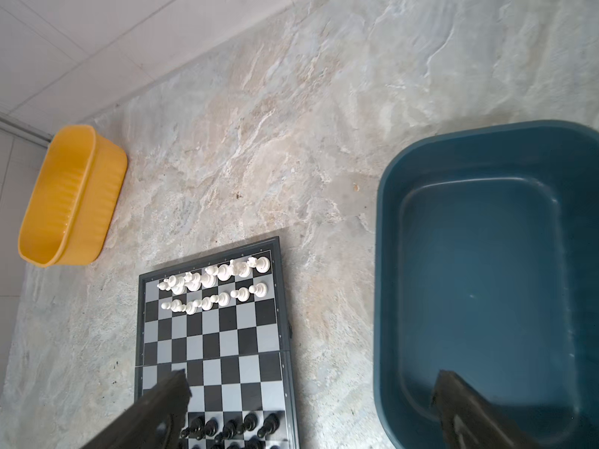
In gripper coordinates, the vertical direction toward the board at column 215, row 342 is down.
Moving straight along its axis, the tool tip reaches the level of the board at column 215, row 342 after 0.17 m.
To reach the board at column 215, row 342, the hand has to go left.
